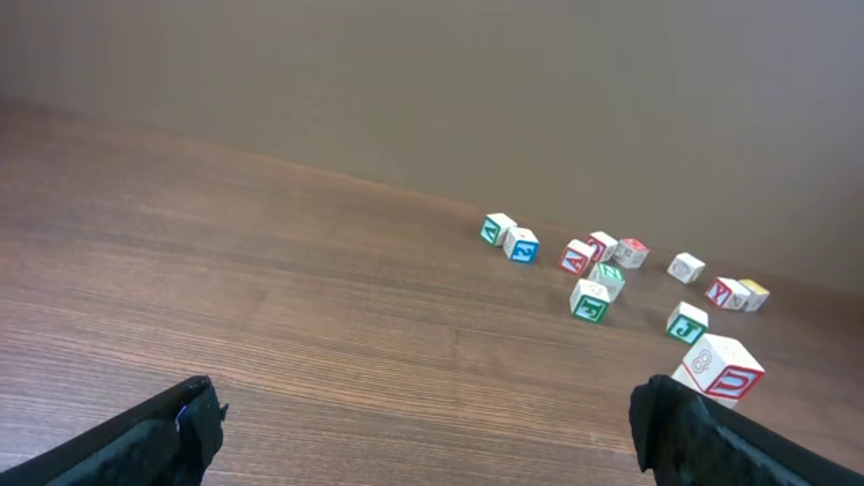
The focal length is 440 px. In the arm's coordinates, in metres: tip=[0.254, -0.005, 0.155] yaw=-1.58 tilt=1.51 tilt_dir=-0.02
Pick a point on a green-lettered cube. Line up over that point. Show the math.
Green-lettered cube: pixel (589, 297)
Where the gripper would land: below the image
Error right in the image ≈ 0.202 m
Error up in the image ≈ 0.295 m
Image right, in the arm's axes = (cos(yaw), sin(yaw)) = (cos(-1.58), sin(-1.58)) = (-0.009, -1.000)
Image up, in the arm's axes = (-sin(yaw), cos(yaw)) = (1.000, -0.009)
Move = error right × image right + error up × image up = 0.202 × (-0.009, -1.000) + 0.295 × (1.000, -0.009) = (0.293, -0.205) m
Target = tip + move = (0.254, -0.005) + (0.293, -0.205) = (0.547, -0.210) m
Length of the move = √(0.293² + (-0.205)²) = 0.358 m
Lined up before the move (within 0.02 m)? 0.358 ≥ 0.02, so no
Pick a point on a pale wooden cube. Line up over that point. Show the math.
Pale wooden cube: pixel (724, 370)
Where the gripper would land: below the image
Error right in the image ≈ 0.227 m
Error up in the image ≈ 0.146 m
Image right, in the arm's axes = (cos(yaw), sin(yaw)) = (cos(-1.58), sin(-1.58)) = (-0.009, -1.000)
Image up, in the arm's axes = (-sin(yaw), cos(yaw)) = (1.000, -0.009)
Move = error right × image right + error up × image up = 0.227 × (-0.009, -1.000) + 0.146 × (1.000, -0.009) = (0.144, -0.228) m
Target = tip + move = (0.254, -0.005) + (0.144, -0.228) = (0.398, -0.233) m
Length of the move = √(0.144² + (-0.228)²) = 0.270 m
Lined up before the move (within 0.02 m)? 0.270 ≥ 0.02, so no
